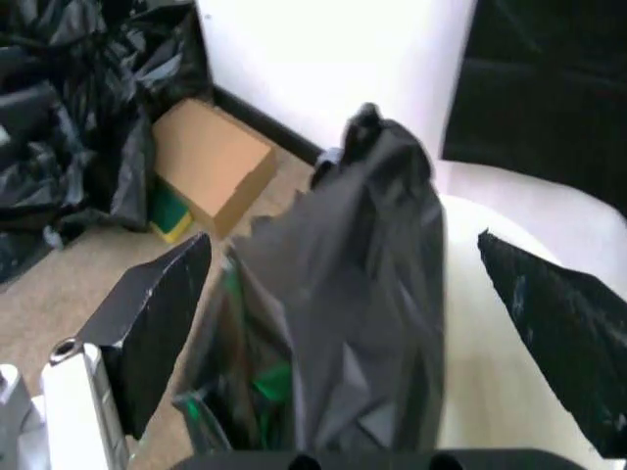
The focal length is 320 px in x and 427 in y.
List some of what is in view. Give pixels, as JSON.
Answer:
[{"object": "bin", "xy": [489, 334]}, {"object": "garbage bag", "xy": [371, 284]}]

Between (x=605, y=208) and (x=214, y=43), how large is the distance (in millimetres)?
793

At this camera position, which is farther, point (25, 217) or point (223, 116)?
point (223, 116)

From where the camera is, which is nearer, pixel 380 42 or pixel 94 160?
pixel 380 42

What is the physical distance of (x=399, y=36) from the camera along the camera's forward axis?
47.1 cm

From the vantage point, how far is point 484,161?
1.442 feet

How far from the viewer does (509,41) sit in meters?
0.347

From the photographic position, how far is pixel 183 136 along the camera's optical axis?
73.7 cm

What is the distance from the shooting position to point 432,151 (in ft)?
1.733

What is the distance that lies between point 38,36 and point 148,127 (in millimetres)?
237

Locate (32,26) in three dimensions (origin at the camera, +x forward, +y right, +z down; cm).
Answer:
(61.9, -54.8, -31.1)

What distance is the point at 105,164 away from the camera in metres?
0.640

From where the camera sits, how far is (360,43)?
52.0 cm

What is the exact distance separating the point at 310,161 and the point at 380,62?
0.897 ft

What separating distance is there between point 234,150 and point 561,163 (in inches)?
23.04

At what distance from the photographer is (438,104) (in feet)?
1.586

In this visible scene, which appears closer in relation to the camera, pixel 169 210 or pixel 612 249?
pixel 612 249

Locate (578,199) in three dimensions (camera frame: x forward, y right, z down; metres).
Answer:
(0.417, 0.352, -0.038)
